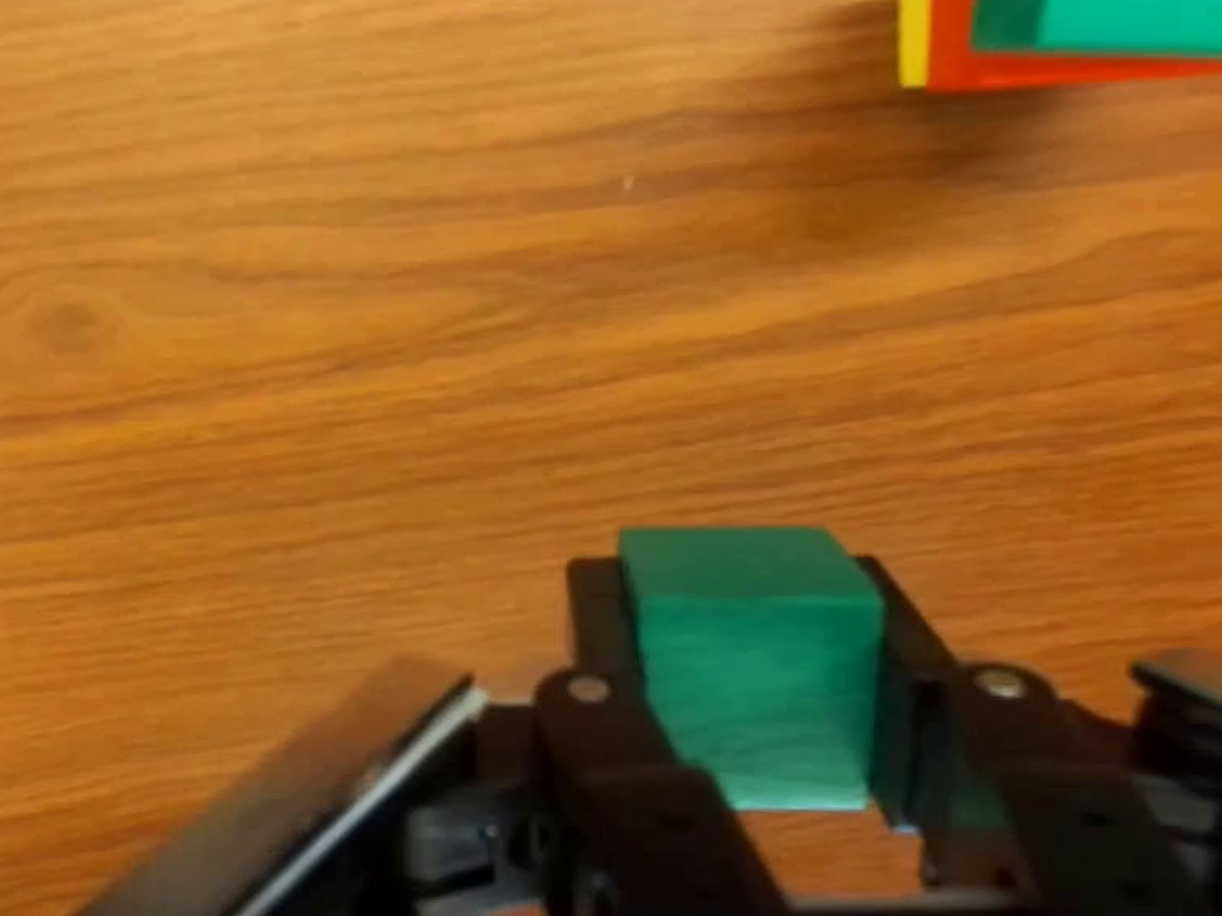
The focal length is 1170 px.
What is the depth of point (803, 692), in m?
0.15
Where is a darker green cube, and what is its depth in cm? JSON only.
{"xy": [758, 699], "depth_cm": 15.2}
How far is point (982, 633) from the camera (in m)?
0.33
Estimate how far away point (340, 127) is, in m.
0.29
